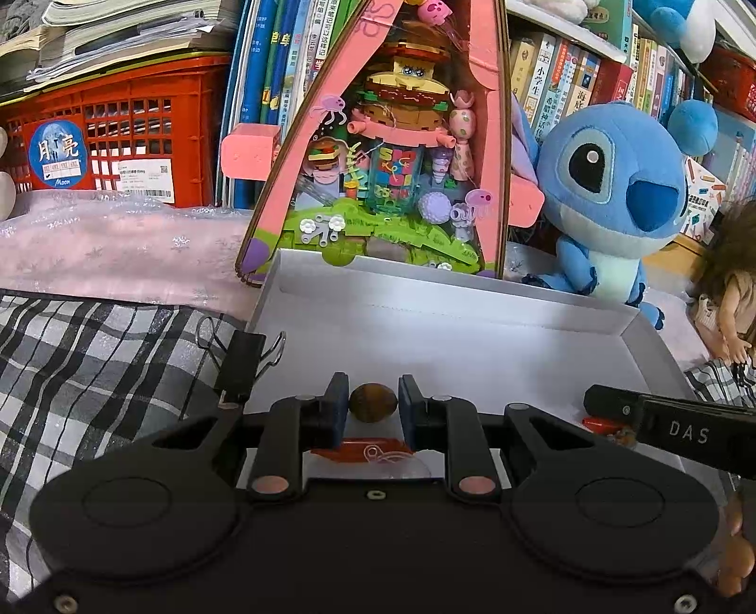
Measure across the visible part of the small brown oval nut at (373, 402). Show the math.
Real span ≈ 2.0 cm
Edges: (373, 382), (373, 422)
Span in the image = 422 − 382 = 40 px
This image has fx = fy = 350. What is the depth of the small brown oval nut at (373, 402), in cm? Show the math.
Depth = focal length × real span ÷ span in the image = 350 × 2.0 ÷ 40 = 17.5 cm
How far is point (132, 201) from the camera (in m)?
0.259
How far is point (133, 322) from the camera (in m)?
0.175
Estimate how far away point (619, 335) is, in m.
0.262
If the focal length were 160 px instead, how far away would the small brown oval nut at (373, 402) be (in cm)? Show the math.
Depth = focal length × real span ÷ span in the image = 160 × 2.0 ÷ 40 = 8.0 cm
